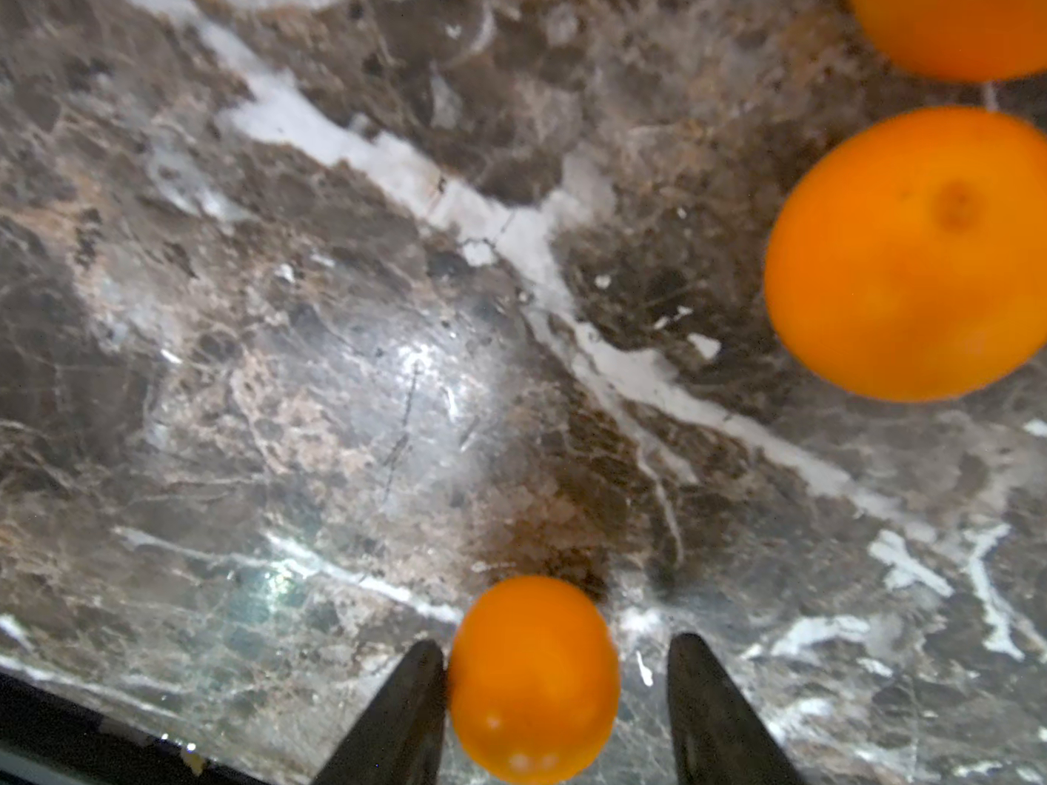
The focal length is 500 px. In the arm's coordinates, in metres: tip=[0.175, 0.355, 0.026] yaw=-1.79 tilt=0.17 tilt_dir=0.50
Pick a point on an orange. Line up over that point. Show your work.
Orange: at (533, 697)
Spot straight below the gripper: (559, 666)
Offset right in the image ~ -0.003 m
Offset up in the image ~ 0.004 m
Image right, in the arm's axes = (cos(yaw), sin(yaw)) = (cos(-1.79), sin(-1.79)) = (-0.217, -0.976)
Image up, in the arm's axes = (-sin(yaw), cos(yaw)) = (0.976, -0.217)
Move = offset right * image right + offset up * image up = -0.003 * (-0.217, -0.976) + 0.004 * (0.976, -0.217) = (0.005, 0.002) m
Target = tip + move = (0.175, 0.355) + (0.005, 0.002) = (0.180, 0.357) m
Length of the move = sqrt(0.005**2 + 0.002**2) = 0.005 m
Lined up to begin with (within 0.02 m)? 0.005 < 0.02, so yes
